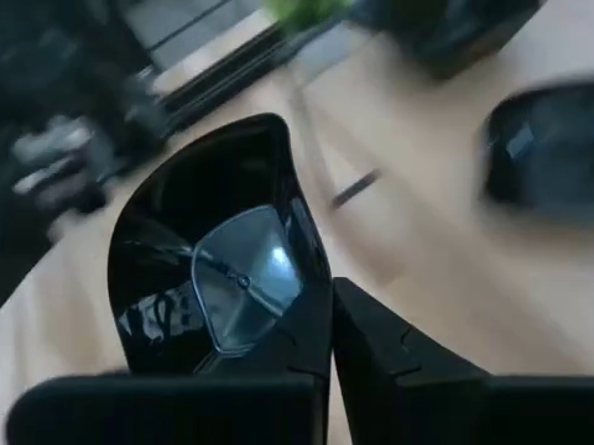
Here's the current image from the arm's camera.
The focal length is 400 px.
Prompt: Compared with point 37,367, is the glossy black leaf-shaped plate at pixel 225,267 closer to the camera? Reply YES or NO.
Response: YES

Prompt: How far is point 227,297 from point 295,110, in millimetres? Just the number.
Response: 469

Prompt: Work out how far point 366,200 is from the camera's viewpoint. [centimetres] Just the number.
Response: 42.9

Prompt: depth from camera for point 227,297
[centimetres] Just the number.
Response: 11.5

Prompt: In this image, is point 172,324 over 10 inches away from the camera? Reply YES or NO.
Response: NO

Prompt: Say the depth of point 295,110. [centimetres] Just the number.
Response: 55.0

